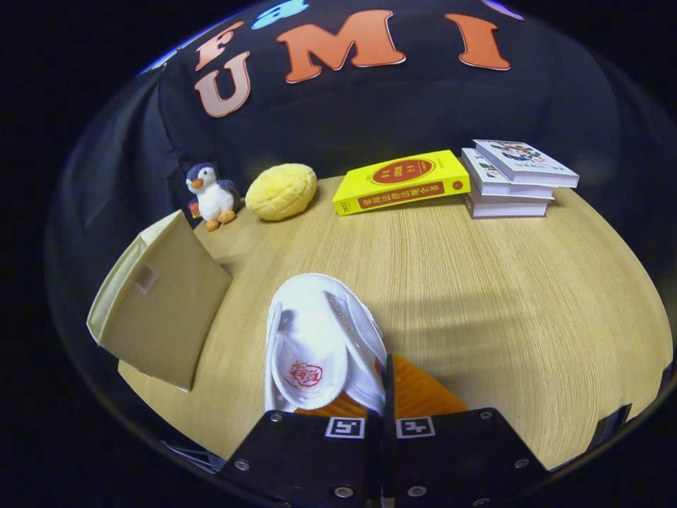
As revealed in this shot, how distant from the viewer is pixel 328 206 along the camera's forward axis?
499 millimetres

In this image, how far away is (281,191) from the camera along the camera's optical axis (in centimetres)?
45.5

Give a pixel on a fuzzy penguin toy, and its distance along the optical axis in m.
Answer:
[211, 194], 0.568 m

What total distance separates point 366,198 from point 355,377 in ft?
1.209

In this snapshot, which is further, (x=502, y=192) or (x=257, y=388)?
(x=502, y=192)

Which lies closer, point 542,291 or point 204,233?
point 542,291

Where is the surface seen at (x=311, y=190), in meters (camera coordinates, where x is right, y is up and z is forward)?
(-0.063, 0.160, 0.491)

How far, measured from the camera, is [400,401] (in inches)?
3.26

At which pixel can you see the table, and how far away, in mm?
(485, 297), 228 mm

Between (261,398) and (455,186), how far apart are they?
0.468 m

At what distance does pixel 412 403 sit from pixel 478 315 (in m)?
0.184

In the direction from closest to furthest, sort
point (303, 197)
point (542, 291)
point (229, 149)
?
point (542, 291)
point (303, 197)
point (229, 149)

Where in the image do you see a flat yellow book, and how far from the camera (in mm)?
(401, 182), 393 mm

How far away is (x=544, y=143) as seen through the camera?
1.292ft

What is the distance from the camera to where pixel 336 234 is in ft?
1.341

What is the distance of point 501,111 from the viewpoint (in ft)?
1.290

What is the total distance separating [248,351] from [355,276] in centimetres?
19.3

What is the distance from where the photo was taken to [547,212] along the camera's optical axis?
299 millimetres

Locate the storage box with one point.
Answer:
[158, 306]

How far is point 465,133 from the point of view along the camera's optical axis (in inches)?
19.39

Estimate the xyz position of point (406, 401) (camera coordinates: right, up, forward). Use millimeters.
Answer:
(27, -77, 82)
